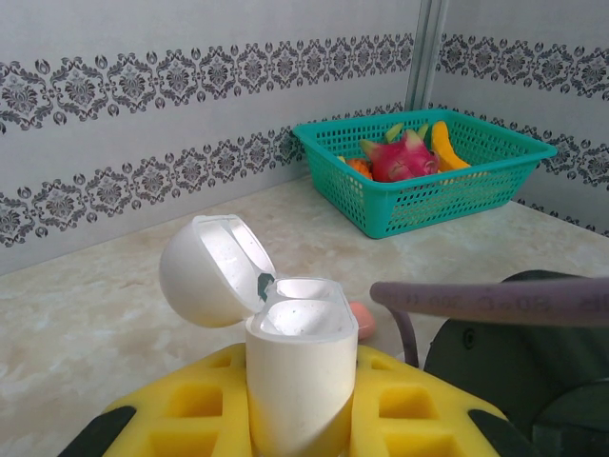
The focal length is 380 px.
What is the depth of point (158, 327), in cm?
39.4
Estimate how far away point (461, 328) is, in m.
0.120
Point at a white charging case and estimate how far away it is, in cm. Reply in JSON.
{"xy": [297, 367], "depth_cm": 6.3}
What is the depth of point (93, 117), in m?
0.454
